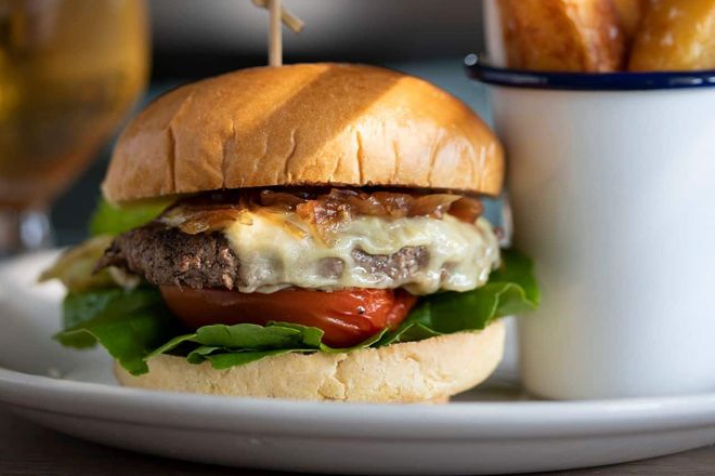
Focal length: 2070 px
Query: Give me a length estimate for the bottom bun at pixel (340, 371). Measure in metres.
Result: 0.100 m.
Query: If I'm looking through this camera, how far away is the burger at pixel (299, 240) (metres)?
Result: 0.541 m.
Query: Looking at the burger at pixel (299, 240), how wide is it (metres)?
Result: 0.122 m.
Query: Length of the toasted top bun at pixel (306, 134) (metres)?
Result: 0.100 m.
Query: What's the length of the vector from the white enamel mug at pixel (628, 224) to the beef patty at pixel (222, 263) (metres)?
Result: 0.118 m.
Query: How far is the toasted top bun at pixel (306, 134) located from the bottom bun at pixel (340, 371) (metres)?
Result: 0.063 m.
